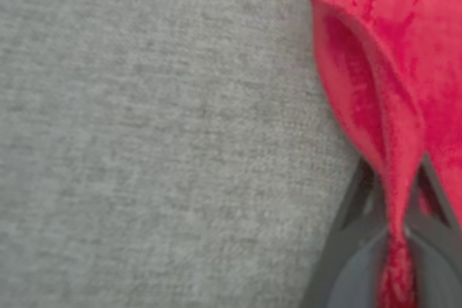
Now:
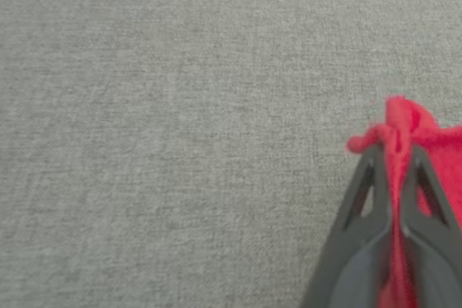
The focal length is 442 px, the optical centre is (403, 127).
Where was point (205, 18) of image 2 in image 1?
out of view
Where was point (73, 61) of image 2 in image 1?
out of view
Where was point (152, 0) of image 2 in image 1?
out of view
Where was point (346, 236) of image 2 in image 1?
on the gripper
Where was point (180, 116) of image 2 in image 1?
out of view
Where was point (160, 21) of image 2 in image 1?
out of view
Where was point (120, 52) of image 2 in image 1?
out of view
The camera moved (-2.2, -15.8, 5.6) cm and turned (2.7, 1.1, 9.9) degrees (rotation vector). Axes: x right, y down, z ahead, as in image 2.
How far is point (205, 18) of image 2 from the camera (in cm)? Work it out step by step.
In image 1: out of view, so can't triangulate
Estimated depth ~ 18.1 cm
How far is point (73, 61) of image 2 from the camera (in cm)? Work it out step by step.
In image 1: out of view, so can't triangulate
Estimated depth ~ 15.7 cm
